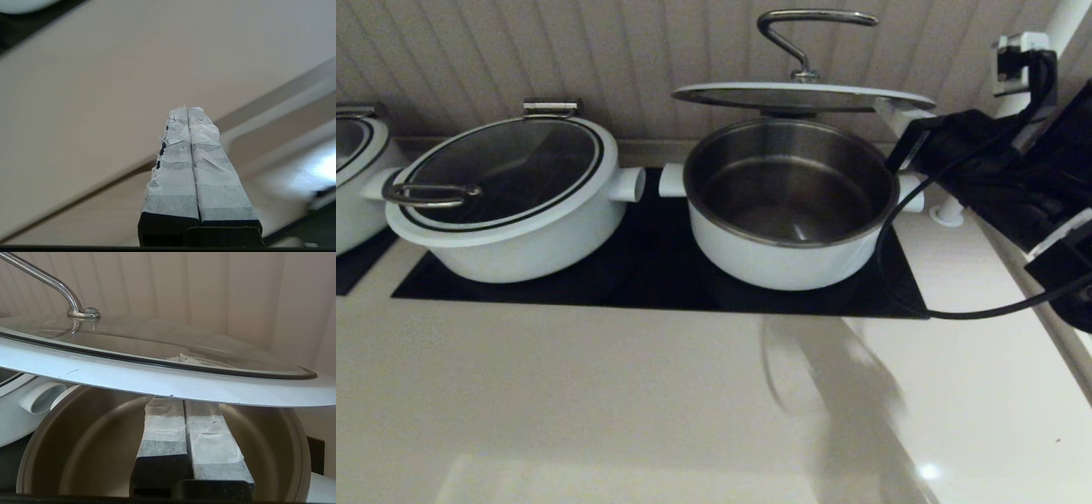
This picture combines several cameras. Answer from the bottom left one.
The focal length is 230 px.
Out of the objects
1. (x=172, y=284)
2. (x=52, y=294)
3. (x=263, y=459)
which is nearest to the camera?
(x=263, y=459)

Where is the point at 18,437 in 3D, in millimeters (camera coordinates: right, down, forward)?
(-292, 117, 427)

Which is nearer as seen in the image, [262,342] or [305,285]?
[305,285]

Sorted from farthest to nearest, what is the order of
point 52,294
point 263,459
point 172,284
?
point 52,294 > point 172,284 > point 263,459

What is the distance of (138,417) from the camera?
40.4 centimetres

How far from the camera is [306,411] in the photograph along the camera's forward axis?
395 millimetres

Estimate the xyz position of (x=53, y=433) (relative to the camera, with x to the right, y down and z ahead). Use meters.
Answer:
(-0.163, 0.078, 0.314)

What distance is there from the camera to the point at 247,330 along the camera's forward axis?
402 mm

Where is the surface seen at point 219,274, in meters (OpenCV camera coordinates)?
(0.084, -0.170, 0.371)

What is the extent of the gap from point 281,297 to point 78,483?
405mm

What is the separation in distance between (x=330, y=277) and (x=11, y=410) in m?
0.55

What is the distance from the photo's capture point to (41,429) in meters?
0.30

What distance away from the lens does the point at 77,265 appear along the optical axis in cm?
51.6

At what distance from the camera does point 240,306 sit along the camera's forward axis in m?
0.38

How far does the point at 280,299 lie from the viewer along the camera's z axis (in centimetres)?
34.8

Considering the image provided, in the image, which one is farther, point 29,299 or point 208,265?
point 29,299

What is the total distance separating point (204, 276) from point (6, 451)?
19.11 inches

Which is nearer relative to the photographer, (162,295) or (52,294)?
(162,295)

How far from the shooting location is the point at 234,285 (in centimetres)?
36.9

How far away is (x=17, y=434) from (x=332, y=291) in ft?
1.88

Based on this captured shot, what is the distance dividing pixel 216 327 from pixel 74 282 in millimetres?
381

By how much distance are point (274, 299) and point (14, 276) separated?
716mm

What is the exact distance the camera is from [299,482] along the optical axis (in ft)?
0.65
